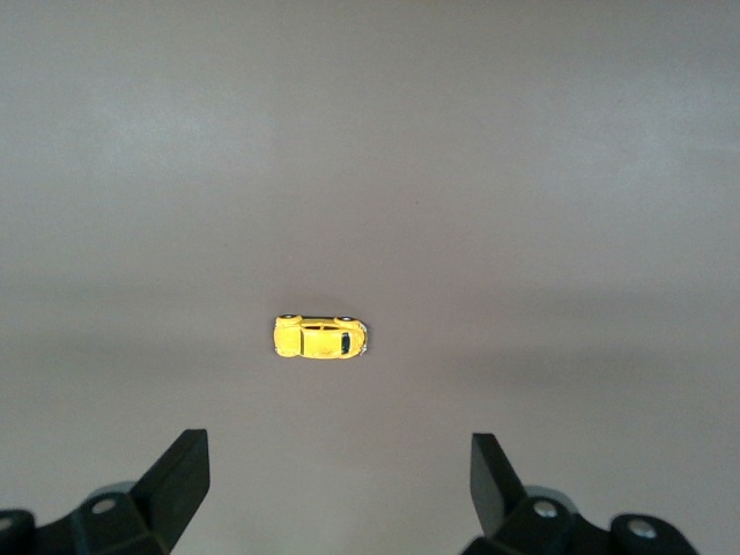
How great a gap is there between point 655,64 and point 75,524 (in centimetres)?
59.6

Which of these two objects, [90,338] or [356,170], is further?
[90,338]

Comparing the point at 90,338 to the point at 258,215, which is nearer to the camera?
the point at 258,215

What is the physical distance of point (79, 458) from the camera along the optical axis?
58.0cm

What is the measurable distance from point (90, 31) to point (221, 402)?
1.465ft

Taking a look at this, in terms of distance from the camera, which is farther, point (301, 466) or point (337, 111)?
point (301, 466)

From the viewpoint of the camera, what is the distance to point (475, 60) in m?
0.477

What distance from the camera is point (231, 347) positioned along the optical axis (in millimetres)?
547

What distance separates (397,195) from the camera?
19.94 inches

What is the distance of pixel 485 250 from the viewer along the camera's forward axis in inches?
20.29

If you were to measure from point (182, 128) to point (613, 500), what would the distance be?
69.7 centimetres

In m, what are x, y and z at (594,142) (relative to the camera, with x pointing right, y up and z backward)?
(0.245, 0.150, -0.489)

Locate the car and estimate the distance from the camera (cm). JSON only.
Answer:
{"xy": [320, 335], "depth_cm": 50.6}

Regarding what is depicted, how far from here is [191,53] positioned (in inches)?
18.98

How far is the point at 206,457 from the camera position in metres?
0.173

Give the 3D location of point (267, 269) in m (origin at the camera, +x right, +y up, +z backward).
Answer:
(-0.124, 0.011, -0.527)

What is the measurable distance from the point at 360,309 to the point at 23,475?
19.77 inches

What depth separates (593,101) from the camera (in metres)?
0.481
